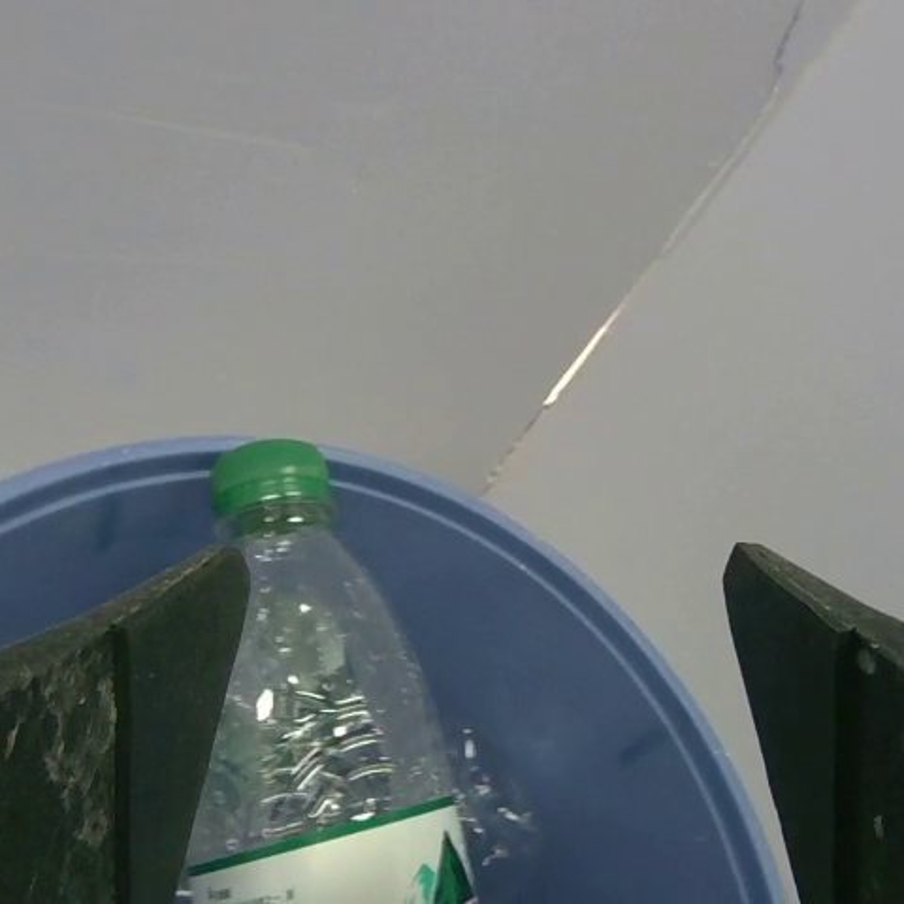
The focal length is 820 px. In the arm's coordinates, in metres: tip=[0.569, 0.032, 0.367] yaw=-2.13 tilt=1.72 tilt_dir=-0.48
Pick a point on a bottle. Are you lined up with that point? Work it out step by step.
Bottle: pixel (326, 810)
Spot straight below the gripper: (350, 743)
Error right in the image ≈ -0.001 m
Error up in the image ≈ -0.015 m
Image right, in the arm's axes = (cos(yaw), sin(yaw)) = (cos(-2.13), sin(-2.13)) = (-0.531, -0.848)
Image up, in the arm's axes = (-sin(yaw), cos(yaw)) = (0.848, -0.531)
Move = error right * image right + error up * image up = -0.001 * (-0.531, -0.848) + (-0.015) * (0.848, -0.531) = (-0.012, 0.009) m
New position = tip + move = (0.569, 0.032) + (-0.012, 0.009) = (0.557, 0.041) m
Length of the move = sqrt((-0.012)^2 + 0.009^2) = 0.015 m
Lined up (within 0.02 m)? 0.015 < 0.02, so yes
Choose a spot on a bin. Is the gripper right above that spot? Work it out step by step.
Bin: pixel (548, 673)
Spot straight below the gripper: (350, 743)
Error right in the image ≈ 0.076 m
Error up in the image ≈ 0.064 m
Image right, in the arm's axes = (cos(yaw), sin(yaw)) = (cos(-2.13), sin(-2.13)) = (-0.531, -0.848)
Image up, in the arm's axes = (-sin(yaw), cos(yaw)) = (0.848, -0.531)
Move = error right * image right + error up * image up = 0.076 * (-0.531, -0.848) + 0.064 * (0.848, -0.531) = (0.014, -0.098) m
New position = tip + move = (0.569, 0.032) + (0.014, -0.098) = (0.583, -0.066) m
Length of the move = sqrt(0.014^2 + (-0.098)^2) = 0.099 m
Lined up (within 0.02 m)? 0.099 >= 0.02, so no
